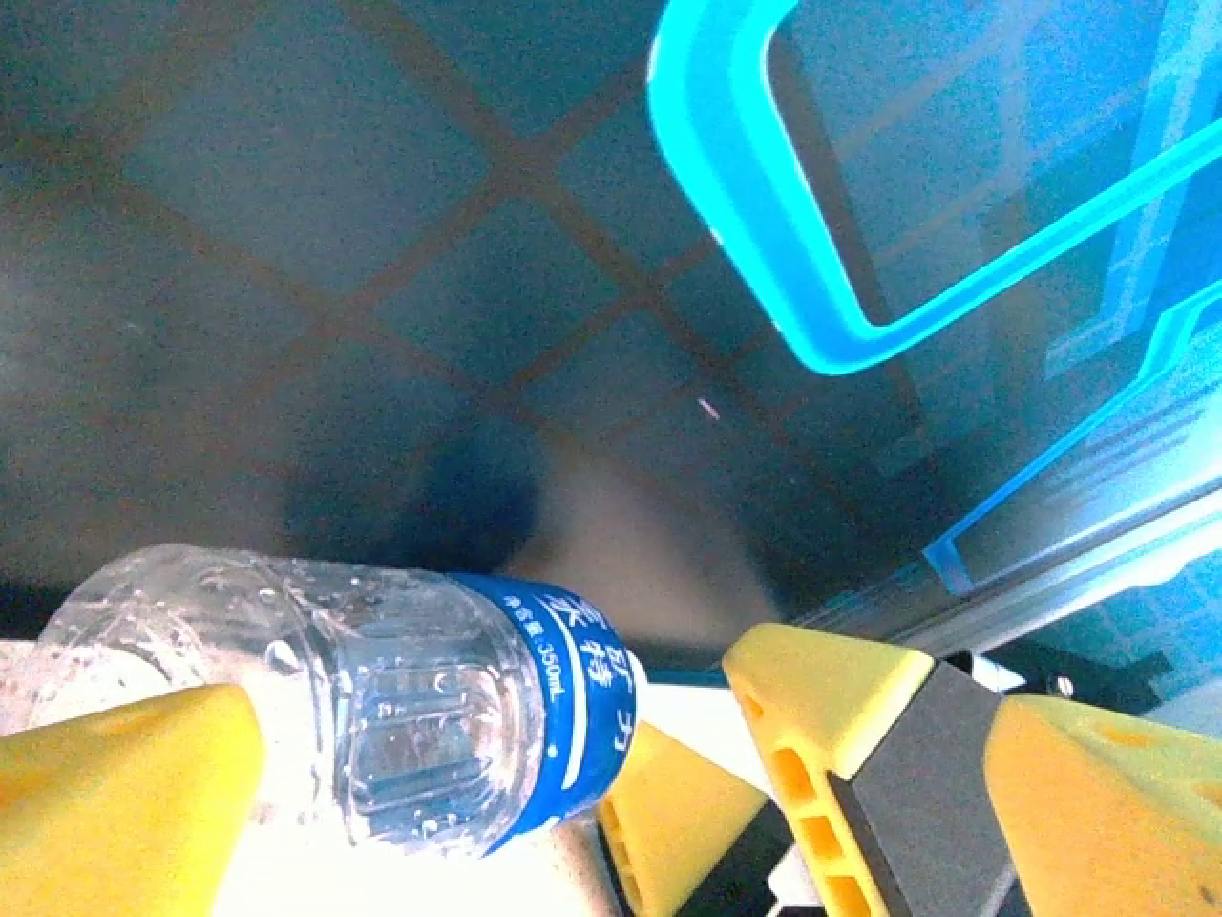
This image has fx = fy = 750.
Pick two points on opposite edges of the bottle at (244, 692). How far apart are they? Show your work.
Physical span: about 12.5 cm
Opposite edges: (23, 670), (631, 732)
Span in pixels = sqrt((631 - 23)^2 + (732 - 670)^2) = 611 px
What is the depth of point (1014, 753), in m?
0.086
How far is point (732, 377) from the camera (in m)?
0.169
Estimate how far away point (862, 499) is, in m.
0.288
